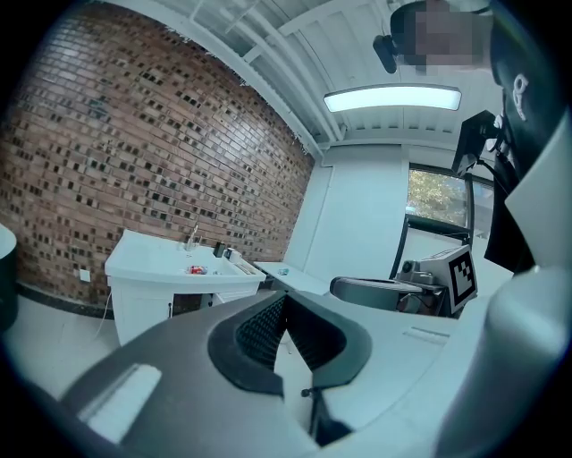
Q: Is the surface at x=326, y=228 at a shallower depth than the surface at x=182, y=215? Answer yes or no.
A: no
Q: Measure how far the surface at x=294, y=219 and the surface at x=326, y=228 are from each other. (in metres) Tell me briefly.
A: 0.52 m
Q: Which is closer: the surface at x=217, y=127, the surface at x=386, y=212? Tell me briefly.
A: The surface at x=217, y=127, I think.
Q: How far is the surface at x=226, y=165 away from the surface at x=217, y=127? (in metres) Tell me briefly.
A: Roughly 0.34 m.
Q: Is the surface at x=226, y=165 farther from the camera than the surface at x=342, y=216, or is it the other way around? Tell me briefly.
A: The surface at x=342, y=216, I'd say.
